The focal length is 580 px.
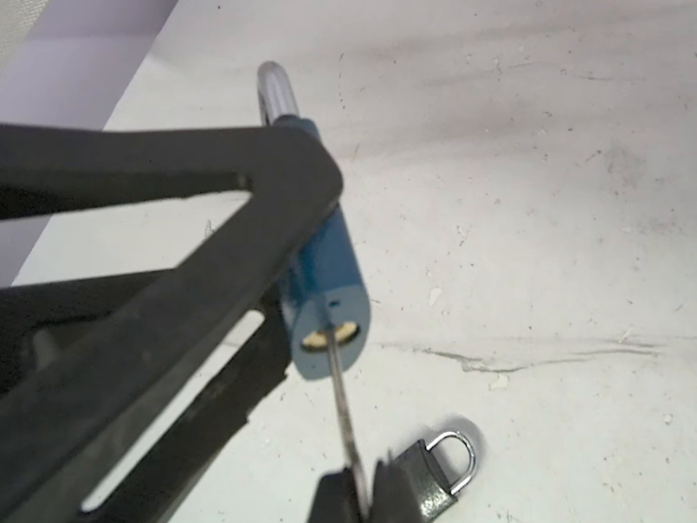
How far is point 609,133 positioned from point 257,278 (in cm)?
28.1

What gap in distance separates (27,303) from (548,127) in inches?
11.22

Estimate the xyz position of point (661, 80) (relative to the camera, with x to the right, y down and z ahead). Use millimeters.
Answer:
(170, -93, 304)

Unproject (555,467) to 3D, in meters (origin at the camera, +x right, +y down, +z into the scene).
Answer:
(0.099, 0.089, 0.293)

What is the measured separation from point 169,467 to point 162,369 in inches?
1.71

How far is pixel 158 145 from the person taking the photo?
0.09 m

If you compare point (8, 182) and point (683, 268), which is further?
point (683, 268)

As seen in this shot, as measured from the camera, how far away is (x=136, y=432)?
0.262ft

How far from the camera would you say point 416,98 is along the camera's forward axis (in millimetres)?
372

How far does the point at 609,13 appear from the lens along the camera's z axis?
0.32 meters

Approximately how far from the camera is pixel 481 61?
355 millimetres

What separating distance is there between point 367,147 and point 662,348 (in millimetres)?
200

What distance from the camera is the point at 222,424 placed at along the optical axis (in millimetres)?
118

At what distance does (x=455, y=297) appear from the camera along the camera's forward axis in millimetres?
332

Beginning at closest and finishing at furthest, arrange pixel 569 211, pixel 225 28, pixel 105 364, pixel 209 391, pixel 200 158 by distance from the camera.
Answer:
pixel 105 364
pixel 200 158
pixel 209 391
pixel 569 211
pixel 225 28

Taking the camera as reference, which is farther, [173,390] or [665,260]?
[665,260]

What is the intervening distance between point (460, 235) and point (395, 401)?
0.09m

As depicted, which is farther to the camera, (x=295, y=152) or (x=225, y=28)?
(x=225, y=28)

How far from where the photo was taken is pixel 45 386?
7.1 cm

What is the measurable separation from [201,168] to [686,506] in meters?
0.27

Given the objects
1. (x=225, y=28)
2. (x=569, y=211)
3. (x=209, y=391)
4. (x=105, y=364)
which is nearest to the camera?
(x=105, y=364)

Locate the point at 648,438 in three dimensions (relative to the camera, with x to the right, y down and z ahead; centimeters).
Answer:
(13.7, 7.3, 27.7)

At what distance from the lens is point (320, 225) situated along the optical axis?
97 millimetres
